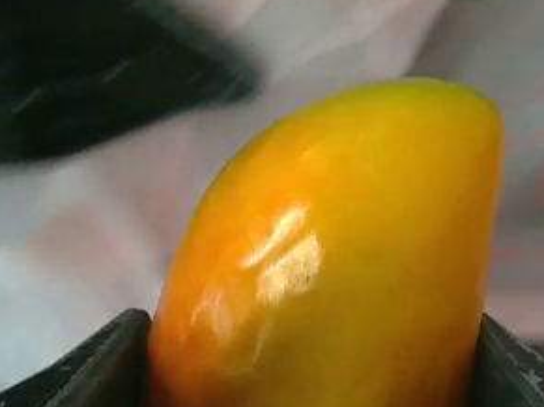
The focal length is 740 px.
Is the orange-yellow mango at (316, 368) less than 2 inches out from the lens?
No.

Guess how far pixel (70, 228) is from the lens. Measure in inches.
Roughly 8.7 inches.

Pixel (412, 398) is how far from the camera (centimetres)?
Roughly 11.3 centimetres.

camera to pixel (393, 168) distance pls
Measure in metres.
Roughly 0.113 metres.

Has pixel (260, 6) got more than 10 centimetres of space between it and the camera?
Yes.

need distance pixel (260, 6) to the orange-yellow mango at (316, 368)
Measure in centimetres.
Roughly 13.3 centimetres.

